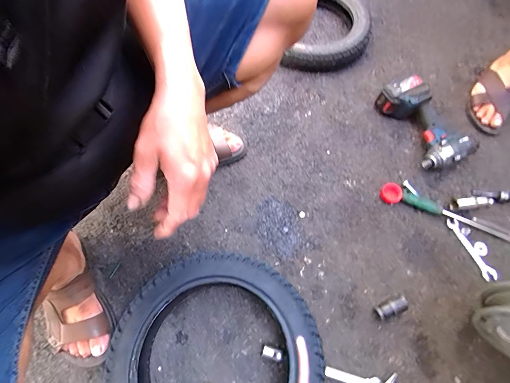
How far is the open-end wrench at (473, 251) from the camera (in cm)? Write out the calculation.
Edges: (453, 219), (496, 281)
Actual size across the line of sight ≈ 16.6 cm
Size in the image = √((496 - 453)² + (281 - 219)²) = 75 px
Focal length ≈ 280 px
Depth = focal length × actual size / size in the image = 280 × 16.6 / 75 = 62.0 cm
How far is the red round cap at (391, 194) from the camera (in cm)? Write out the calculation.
Edges: (379, 193), (403, 193)
Actual size across the line of sight ≈ 5.7 cm
Size in the image = 403 - 379 = 24 px
Depth = focal length × actual size / size in the image = 280 × 5.7 / 24 = 66.5 cm
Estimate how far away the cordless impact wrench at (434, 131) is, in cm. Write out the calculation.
Edges: (388, 83), (457, 162)
Actual size across the line of sight ≈ 26.5 cm
Size in the image = √((457 - 388)² + (162 - 83)²) = 105 px
Depth = focal length × actual size / size in the image = 280 × 26.5 / 105 = 70.7 cm
